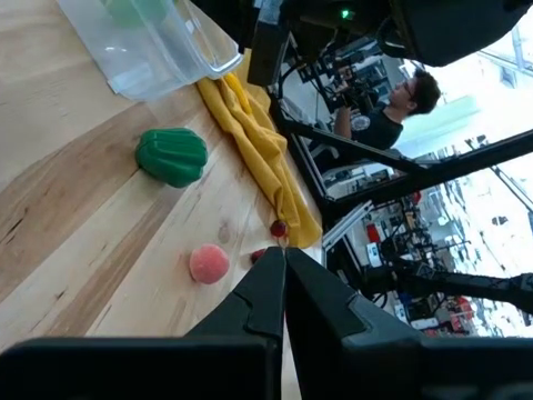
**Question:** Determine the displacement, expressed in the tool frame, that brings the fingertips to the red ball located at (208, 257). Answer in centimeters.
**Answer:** 5.2 centimeters left, 9.0 centimeters down, 17.3 centimeters forward

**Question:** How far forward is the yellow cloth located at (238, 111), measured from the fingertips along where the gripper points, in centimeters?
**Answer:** approximately 41.0 centimeters

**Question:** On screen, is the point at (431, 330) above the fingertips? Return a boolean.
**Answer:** false

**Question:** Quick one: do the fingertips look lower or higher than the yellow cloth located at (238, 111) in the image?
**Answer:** lower

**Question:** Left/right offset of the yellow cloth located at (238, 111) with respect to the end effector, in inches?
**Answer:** 1.5 inches left

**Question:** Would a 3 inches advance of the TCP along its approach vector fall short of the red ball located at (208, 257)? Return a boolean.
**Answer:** true

